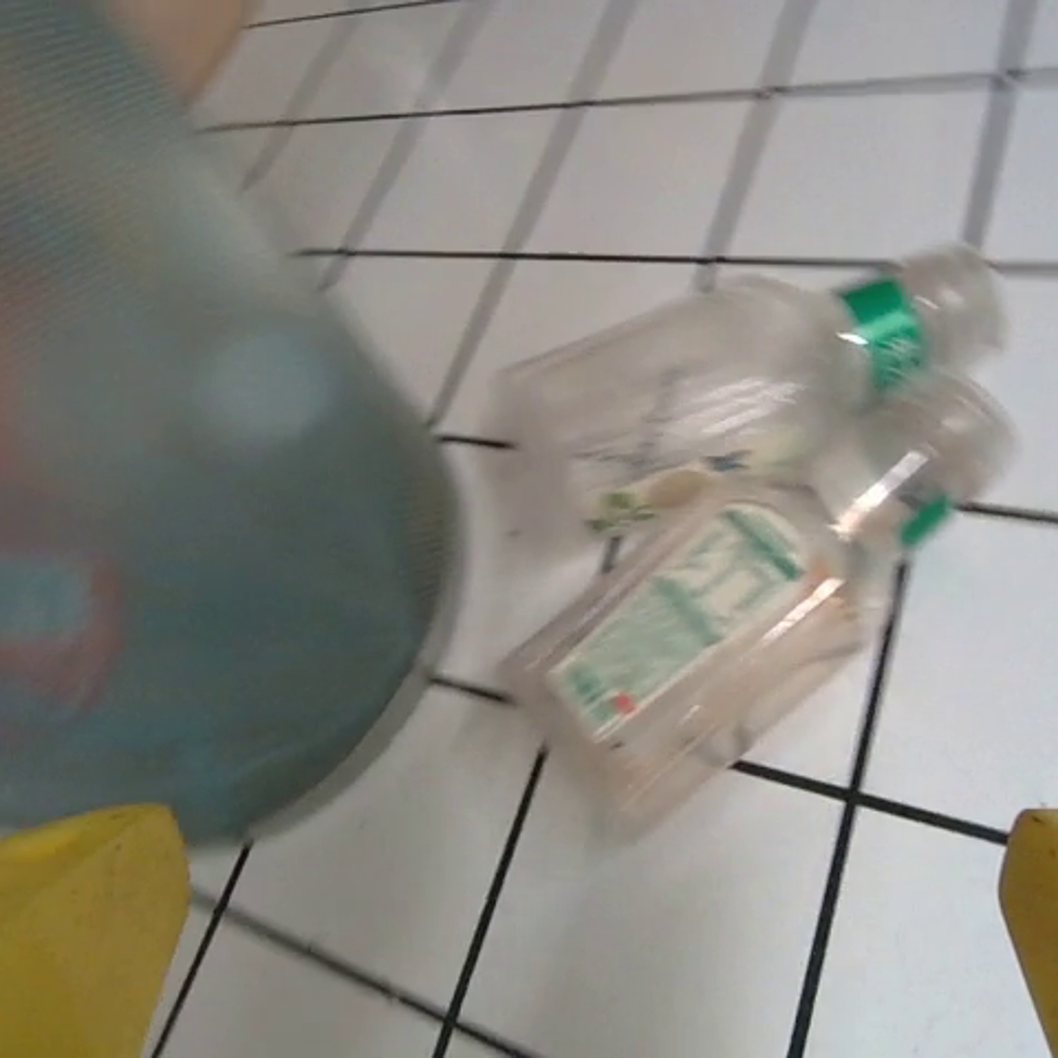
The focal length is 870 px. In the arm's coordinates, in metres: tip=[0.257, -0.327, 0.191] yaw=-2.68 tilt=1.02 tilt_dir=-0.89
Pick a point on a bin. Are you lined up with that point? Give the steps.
Bin: pixel (102, 508)
Spot straight below the gripper: (797, 960)
Gap right in the picture ~ -0.122 m
Gap up in the picture ~ 0.082 m
Picture right, in the arm's axes = (cos(yaw), sin(yaw)) = (cos(-2.68), sin(-2.68)) = (-0.895, -0.445)
Picture up, in the arm's axes = (-sin(yaw), cos(yaw)) = (0.445, -0.895)
Move = gap right * picture right + gap up * picture up = -0.122 * (-0.895, -0.445) + 0.082 * (0.445, -0.895) = (0.146, -0.019) m
Goal = tip + move = (0.257, -0.327) + (0.146, -0.019) = (0.403, -0.346) m
Length of the move = sqrt(0.146**2 + (-0.019)**2) = 0.147 m
Lined up (within 0.02 m)? 0.147 >= 0.02, so no
